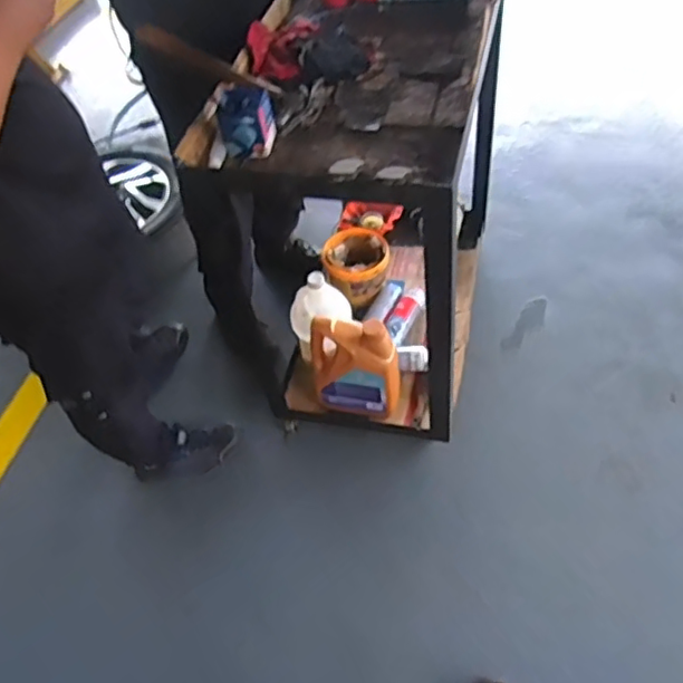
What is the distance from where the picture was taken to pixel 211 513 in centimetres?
158.1

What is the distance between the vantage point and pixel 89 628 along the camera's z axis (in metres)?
1.516

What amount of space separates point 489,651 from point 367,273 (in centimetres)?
95.8

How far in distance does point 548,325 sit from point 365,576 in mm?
822

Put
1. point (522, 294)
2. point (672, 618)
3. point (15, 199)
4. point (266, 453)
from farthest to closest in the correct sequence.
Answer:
point (522, 294)
point (266, 453)
point (672, 618)
point (15, 199)

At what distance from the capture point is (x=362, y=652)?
57.13 inches

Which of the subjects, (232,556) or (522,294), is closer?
(232,556)

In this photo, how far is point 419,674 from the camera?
1411 mm

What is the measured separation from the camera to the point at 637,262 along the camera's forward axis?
178.9 cm

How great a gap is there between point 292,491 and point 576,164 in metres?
1.377

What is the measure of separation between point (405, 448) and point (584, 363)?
53.7 centimetres

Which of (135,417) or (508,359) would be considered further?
(508,359)

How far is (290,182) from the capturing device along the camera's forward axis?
1.060m

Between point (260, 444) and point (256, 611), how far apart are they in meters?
0.385

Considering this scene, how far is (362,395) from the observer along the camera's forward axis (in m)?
1.529

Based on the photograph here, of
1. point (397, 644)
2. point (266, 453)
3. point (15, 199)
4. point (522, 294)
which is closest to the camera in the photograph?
point (15, 199)

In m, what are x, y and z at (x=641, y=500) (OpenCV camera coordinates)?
(0.682, 0.362, 1.440)

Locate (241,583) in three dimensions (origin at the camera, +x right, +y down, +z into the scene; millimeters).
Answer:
(-233, 567, 1534)

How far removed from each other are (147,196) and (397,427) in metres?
1.075

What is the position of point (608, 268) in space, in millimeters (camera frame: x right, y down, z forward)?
(752, -206, 1796)

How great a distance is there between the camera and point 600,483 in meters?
1.468

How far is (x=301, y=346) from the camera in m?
1.592
